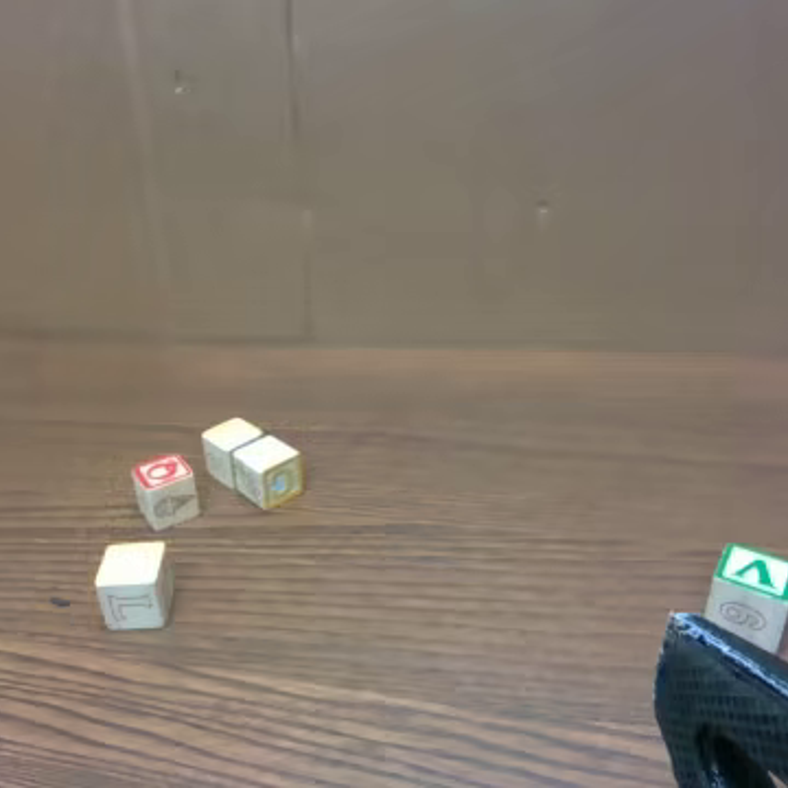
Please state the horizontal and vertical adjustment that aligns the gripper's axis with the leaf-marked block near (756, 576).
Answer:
It's 0.193 m right and 0.129 m down in the gripper's frame.
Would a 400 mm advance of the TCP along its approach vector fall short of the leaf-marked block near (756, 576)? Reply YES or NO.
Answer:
NO
